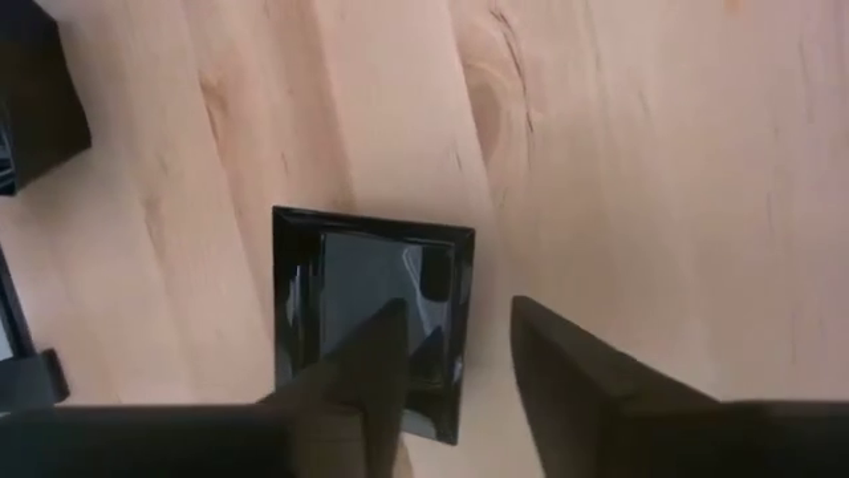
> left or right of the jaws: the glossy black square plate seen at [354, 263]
left
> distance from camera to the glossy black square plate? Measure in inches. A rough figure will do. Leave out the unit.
5
